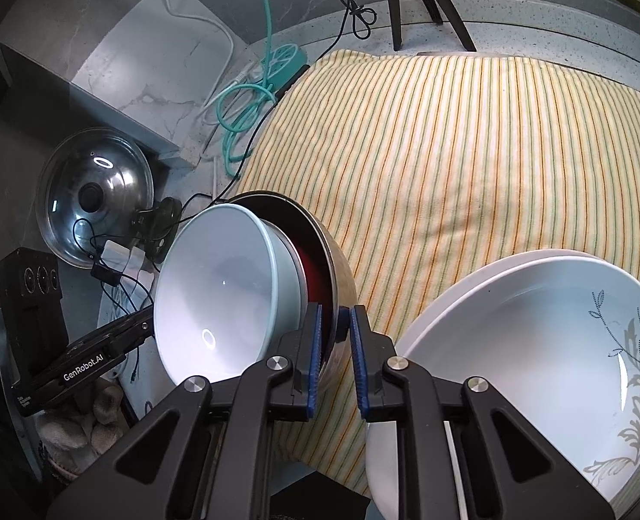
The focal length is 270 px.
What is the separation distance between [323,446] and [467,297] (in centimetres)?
16.3

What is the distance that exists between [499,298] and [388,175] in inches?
5.14

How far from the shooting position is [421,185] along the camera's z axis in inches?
7.13

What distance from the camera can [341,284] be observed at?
0.130m

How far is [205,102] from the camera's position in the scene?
0.428 meters

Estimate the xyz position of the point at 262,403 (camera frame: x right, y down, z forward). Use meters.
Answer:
(-0.016, 0.038, 0.063)

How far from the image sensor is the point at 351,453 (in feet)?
0.536

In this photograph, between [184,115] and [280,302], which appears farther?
[184,115]

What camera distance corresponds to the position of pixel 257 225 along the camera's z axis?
0.125 metres

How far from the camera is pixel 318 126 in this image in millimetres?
256

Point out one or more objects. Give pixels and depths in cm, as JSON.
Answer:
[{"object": "steel bowl", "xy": [344, 274], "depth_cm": 13.8}]

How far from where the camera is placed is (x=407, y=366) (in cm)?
7.7

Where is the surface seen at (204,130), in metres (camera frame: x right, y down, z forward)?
(-0.229, -0.250, 0.443)

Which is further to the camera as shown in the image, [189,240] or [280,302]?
[189,240]

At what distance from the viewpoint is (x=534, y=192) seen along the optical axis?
0.134 meters

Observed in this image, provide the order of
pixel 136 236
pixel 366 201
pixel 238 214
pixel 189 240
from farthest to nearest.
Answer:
pixel 136 236 → pixel 366 201 → pixel 189 240 → pixel 238 214

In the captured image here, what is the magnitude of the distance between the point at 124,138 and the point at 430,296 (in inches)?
25.07

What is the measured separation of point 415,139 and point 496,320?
154 millimetres
